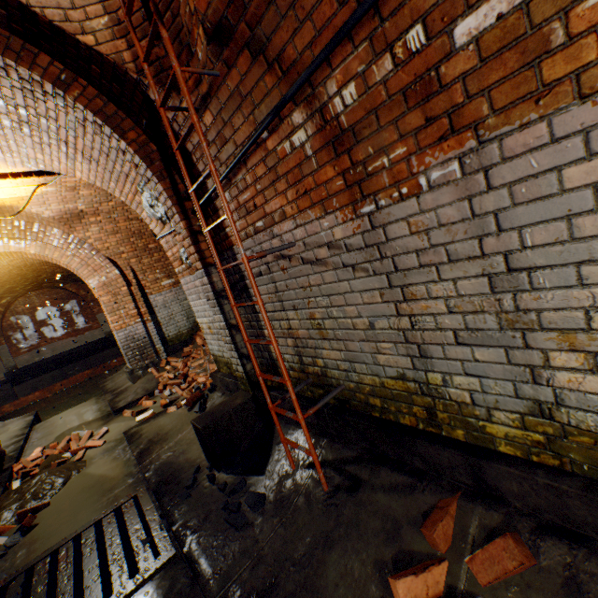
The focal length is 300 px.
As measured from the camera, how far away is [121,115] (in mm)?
2910

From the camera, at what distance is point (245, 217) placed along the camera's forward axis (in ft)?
8.82

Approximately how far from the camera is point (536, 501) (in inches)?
58.8

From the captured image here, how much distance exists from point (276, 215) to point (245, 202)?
0.41 metres

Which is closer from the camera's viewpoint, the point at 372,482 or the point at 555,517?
the point at 555,517

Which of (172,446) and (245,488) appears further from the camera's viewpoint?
(172,446)

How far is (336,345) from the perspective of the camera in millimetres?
2400

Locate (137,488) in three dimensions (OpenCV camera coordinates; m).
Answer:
(-1.94, 2.28, 3.61)

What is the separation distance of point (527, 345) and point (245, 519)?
8.05 feet

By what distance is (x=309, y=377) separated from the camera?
2.87 m

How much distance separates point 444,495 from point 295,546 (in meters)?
1.09

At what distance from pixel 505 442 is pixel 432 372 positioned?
496mm

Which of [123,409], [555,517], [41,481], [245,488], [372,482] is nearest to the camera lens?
[555,517]

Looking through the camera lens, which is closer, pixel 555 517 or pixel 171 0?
pixel 555 517

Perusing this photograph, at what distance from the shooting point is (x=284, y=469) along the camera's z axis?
8.92ft

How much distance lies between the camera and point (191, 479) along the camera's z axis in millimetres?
3201

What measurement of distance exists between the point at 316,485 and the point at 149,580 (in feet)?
5.09

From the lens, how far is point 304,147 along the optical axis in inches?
74.7

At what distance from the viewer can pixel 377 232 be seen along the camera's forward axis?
5.75ft

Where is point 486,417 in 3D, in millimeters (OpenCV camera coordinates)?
(1038, 655, 1657)

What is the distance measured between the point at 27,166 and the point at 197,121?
4.38m

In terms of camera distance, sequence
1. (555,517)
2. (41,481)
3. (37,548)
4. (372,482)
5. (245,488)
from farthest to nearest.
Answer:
(41,481), (37,548), (245,488), (372,482), (555,517)

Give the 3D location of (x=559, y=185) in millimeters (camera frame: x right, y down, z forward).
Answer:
(965, -421, 1108)
